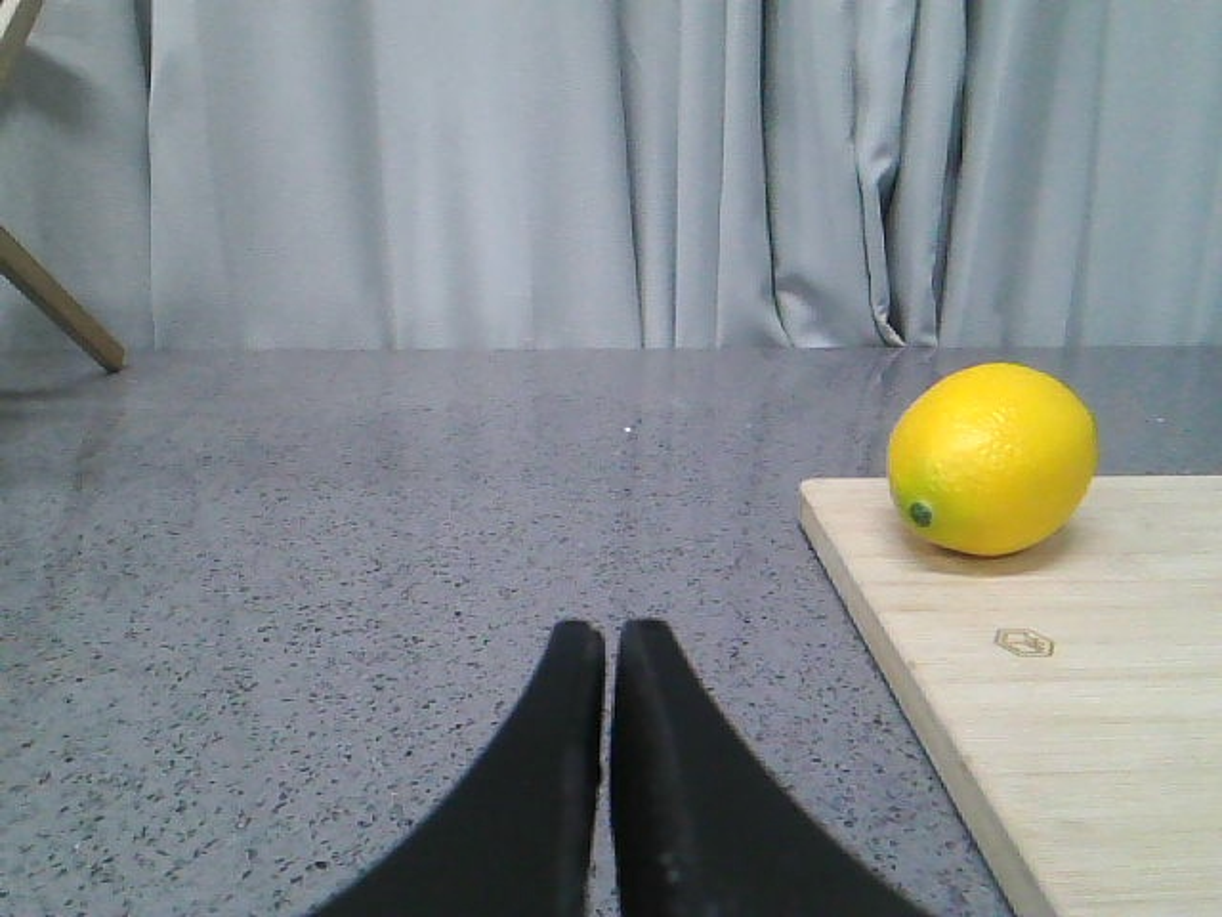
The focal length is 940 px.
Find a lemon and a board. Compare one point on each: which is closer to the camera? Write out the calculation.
Lemon: pixel (995, 449), depth ≈ 32.3 cm
Board: pixel (1054, 669), depth ≈ 28.1 cm
Depths: 28.1 < 32.3
Closer to the camera: board
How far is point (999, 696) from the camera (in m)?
0.269
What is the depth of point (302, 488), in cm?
46.6
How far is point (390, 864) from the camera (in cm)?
6.4
